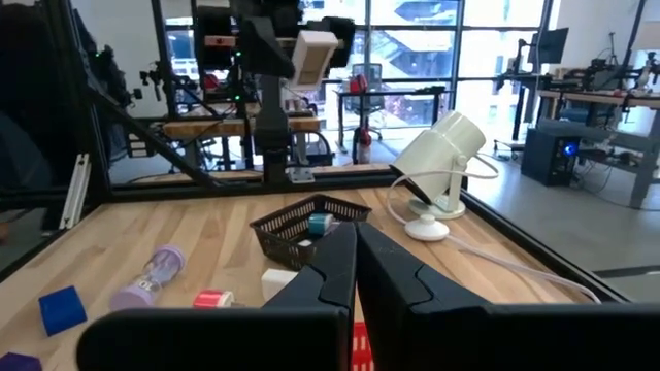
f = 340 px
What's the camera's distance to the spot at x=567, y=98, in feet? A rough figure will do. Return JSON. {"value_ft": 11}
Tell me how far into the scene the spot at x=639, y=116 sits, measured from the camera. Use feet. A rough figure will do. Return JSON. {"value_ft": 9}
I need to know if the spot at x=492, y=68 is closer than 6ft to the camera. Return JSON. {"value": false}
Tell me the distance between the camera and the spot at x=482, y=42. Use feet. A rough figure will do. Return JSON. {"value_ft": 14}
